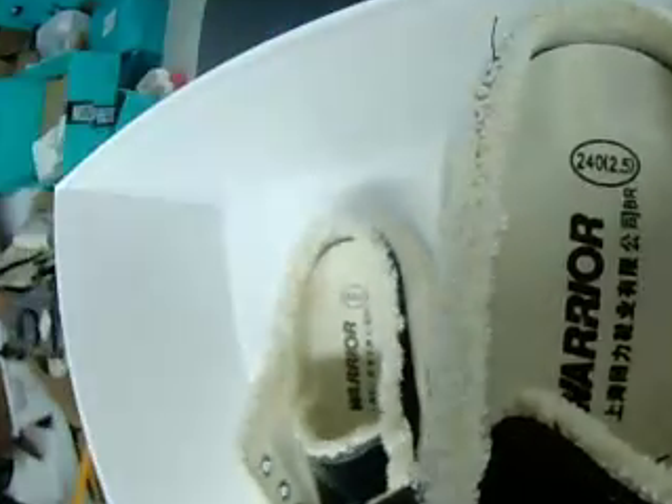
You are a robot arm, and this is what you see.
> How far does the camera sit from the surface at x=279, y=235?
0.294 m
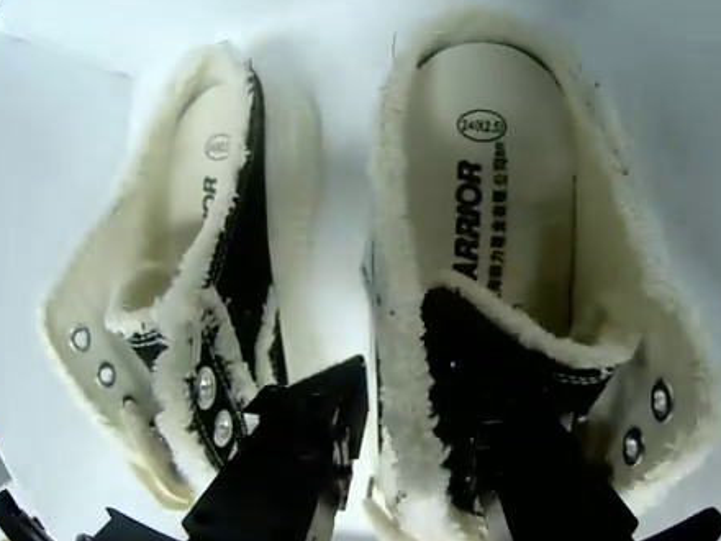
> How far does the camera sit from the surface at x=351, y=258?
0.156 m
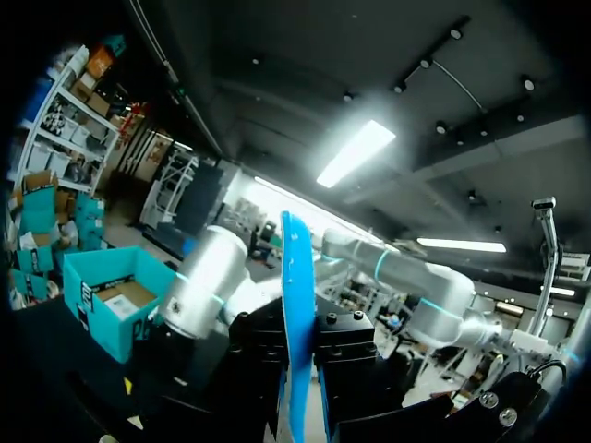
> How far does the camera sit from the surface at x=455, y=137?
1.565 m
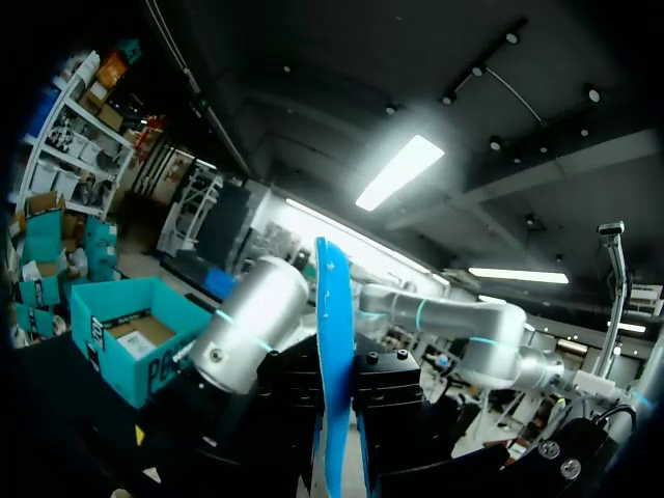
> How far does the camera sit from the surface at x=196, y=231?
3.726 m
